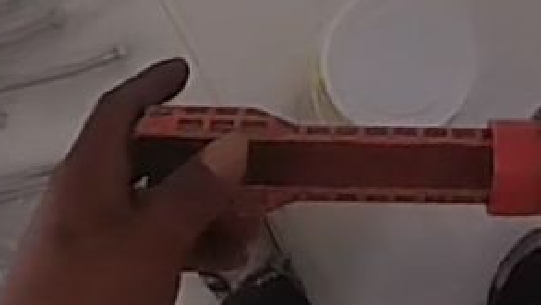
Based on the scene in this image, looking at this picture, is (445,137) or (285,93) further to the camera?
(285,93)

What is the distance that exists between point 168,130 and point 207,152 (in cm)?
2.4

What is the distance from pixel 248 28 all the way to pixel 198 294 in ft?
1.454

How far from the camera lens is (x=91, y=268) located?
40.2 cm

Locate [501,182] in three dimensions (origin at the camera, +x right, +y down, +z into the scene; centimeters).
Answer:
(9.6, 1.3, 42.9)

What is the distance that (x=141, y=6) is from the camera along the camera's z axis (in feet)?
4.448

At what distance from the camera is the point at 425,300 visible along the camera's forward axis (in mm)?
1710

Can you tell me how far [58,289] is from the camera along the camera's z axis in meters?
0.402

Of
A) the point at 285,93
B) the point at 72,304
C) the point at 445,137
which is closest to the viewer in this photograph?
the point at 72,304

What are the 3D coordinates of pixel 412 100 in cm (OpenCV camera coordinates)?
(16.2, -5.9, 118.0)

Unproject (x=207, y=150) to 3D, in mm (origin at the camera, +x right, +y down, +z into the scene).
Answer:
(-25, -1, 431)

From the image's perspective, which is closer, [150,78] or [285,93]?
[150,78]

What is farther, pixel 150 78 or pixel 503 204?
pixel 150 78

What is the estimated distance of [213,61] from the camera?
1.594m

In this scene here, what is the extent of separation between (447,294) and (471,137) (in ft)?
4.244

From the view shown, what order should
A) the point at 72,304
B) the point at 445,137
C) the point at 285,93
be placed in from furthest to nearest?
the point at 285,93, the point at 445,137, the point at 72,304

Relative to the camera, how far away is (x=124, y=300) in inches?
15.96

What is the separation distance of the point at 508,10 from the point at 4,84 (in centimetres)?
75.4

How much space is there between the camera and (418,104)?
1181mm

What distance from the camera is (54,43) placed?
4.374ft

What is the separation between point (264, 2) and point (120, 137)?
3.861ft

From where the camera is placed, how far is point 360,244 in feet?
5.674

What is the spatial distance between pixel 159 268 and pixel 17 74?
96.7cm
